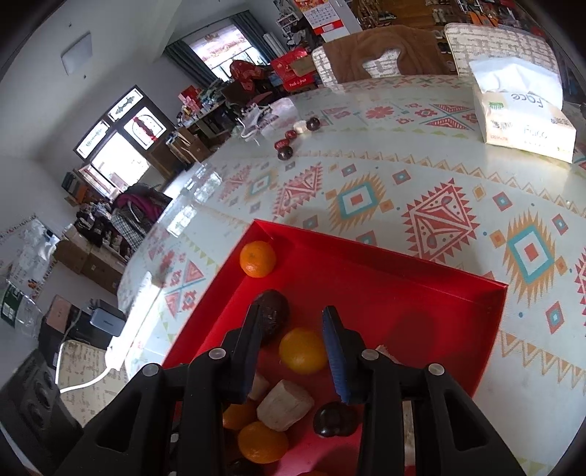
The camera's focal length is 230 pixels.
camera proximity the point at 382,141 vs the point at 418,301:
The point at 418,301.
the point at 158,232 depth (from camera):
54 centimetres.
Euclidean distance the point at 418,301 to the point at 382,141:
22 centimetres.
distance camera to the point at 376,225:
20 centimetres.
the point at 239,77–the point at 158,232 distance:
326 centimetres.
